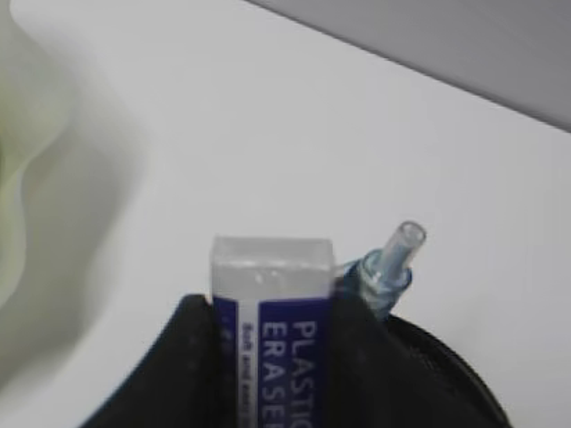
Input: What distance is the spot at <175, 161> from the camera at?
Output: 284 millimetres
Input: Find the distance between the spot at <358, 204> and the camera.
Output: 273 millimetres
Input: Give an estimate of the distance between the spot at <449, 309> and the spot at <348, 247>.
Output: 44 millimetres
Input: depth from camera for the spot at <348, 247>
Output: 264 millimetres
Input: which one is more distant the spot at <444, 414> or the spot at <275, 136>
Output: The spot at <275, 136>
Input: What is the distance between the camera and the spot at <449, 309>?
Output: 248 millimetres
